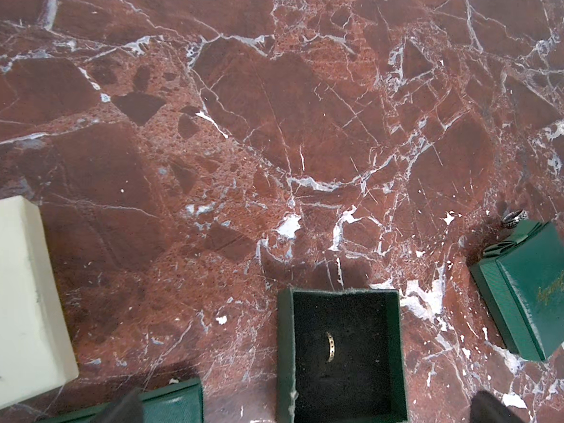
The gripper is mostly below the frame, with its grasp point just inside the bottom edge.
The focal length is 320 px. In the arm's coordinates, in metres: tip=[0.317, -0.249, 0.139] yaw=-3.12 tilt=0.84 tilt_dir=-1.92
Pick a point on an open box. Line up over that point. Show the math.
Open box: pixel (369, 379)
Where the gripper would land: (236, 368)
Error right in the image ≈ 0.088 m
Error up in the image ≈ -0.009 m
Image right, in the arm's axes = (cos(yaw), sin(yaw)) = (cos(-3.12), sin(-3.12)) = (-1.000, -0.022)
Image up, in the arm's axes = (-sin(yaw), cos(yaw)) = (0.022, -1.000)
Move = error right * image right + error up * image up = 0.088 * (-1.000, -0.022) + (-0.009) * (0.022, -1.000) = (-0.088, 0.007) m
Goal = tip + move = (0.317, -0.249) + (-0.088, 0.007) = (0.229, -0.242) m
Distance to move = sqrt((-0.088)^2 + 0.007^2) = 0.088 m
Already lined up (within 0.02 m)? 0.088 >= 0.02, so no
